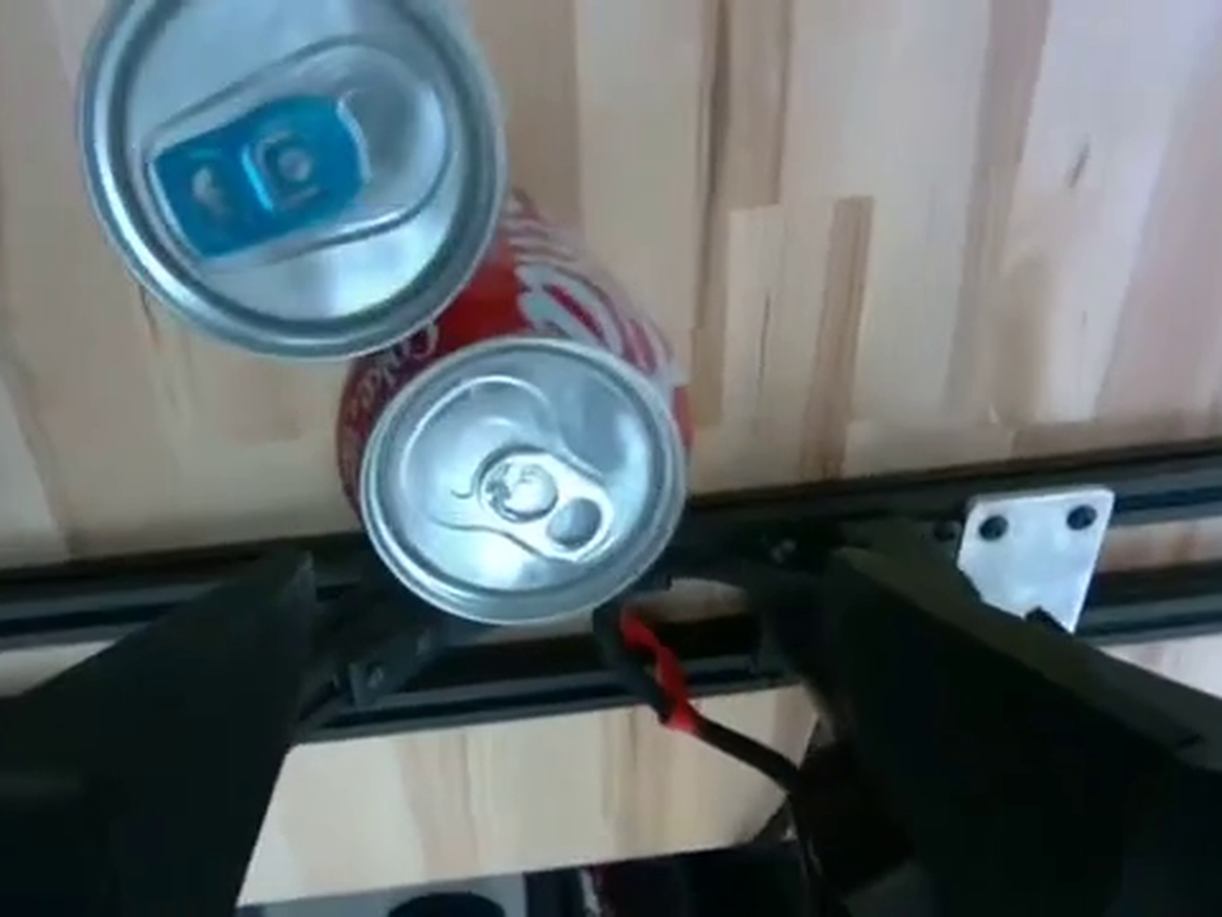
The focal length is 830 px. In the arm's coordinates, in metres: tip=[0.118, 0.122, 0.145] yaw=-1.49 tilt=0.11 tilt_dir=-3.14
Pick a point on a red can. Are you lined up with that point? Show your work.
Red can: at (518, 472)
Going straight down, the gripper lands at: (571, 482)
Error right in the picture ≈ -0.009 m
Error up in the picture ≈ 0.002 m
Picture right, in the arm's axes = (cos(yaw), sin(yaw)) = (cos(-1.49), sin(-1.49)) = (0.081, -0.997)
Picture up, in the arm's axes = (-sin(yaw), cos(yaw)) = (0.997, 0.081)
Move = error right * picture right + error up * picture up = -0.009 * (0.081, -0.997) + 0.002 * (0.997, 0.081) = (0.001, 0.009) m
Goal = tip + move = (0.118, 0.122) + (0.001, 0.009) = (0.119, 0.131) m
Length of the move = sqrt(0.001^2 + 0.009^2) = 0.009 m
Lined up (within 0.02 m)? 0.009 < 0.02, so yes
